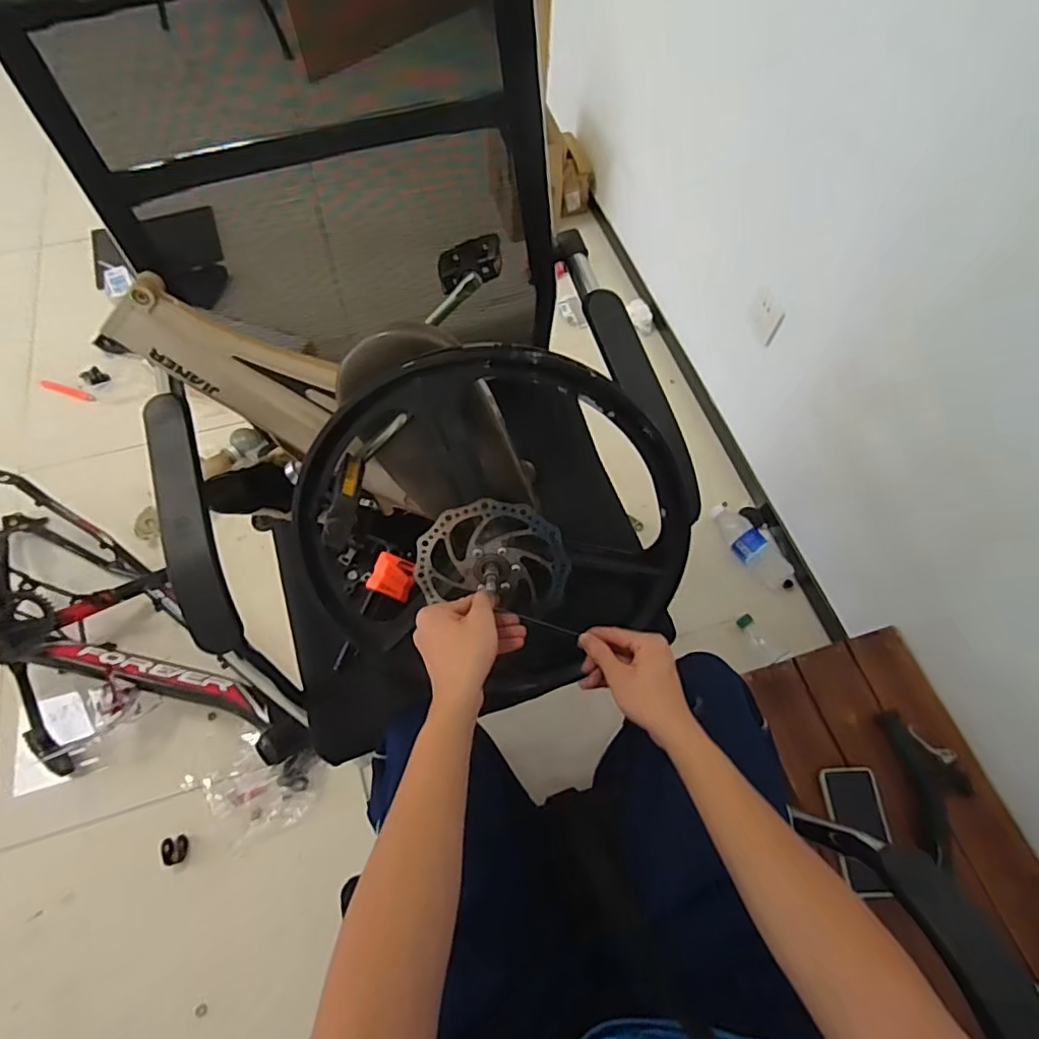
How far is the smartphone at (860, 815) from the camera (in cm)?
83.0
